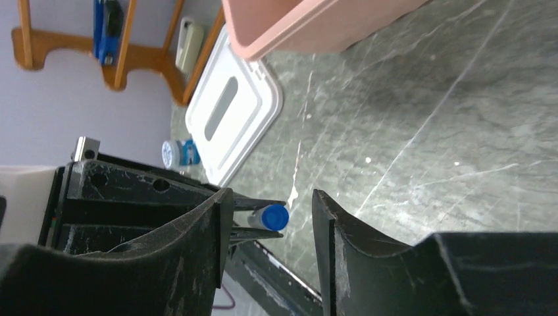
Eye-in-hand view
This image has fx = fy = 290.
[request] Seen from the camera, does the pink tub at (299, 26) appear farther or closer than the white lid at (237, 83)?
[reply] Closer
[request] If a person nudged the white lid at (237, 83) into line with the gripper, toward which side of the image would they nudge it?
[reply] Right
[request] Should the gripper move to the right or to the left in order to line up with the pink tub at (299, 26)?
[reply] Right
